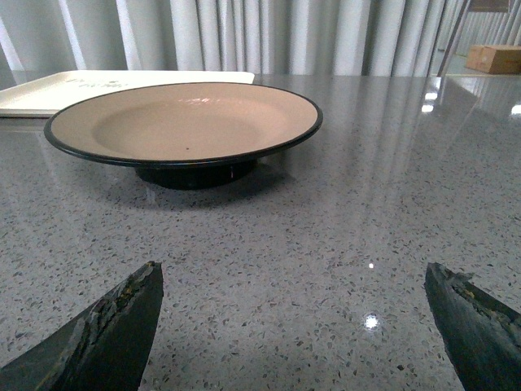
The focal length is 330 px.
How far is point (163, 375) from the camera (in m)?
0.127
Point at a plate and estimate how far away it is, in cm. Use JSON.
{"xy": [190, 125], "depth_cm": 33.4}
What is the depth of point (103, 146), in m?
0.257
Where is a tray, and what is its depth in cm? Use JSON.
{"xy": [38, 98], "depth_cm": 50.7}
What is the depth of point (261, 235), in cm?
20.7
